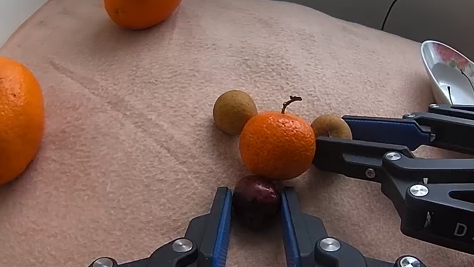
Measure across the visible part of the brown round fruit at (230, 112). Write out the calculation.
Actual span ≈ 2.4 cm
Opposite edges: (218, 128), (247, 93)
Apparent span = √((247 − 218)² + (128 − 93)²) = 45 px
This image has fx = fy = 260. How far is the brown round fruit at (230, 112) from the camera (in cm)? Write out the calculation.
Distance = focal length × actual span ÷ apparent span = 260 × 2.4 ÷ 45 = 13.9 cm
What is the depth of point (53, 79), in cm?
14.2
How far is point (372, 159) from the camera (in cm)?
11.4
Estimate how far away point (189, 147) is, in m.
0.136
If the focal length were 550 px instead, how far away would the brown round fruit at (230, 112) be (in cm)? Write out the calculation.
Distance = focal length × actual span ÷ apparent span = 550 × 2.4 ÷ 45 = 29.3 cm
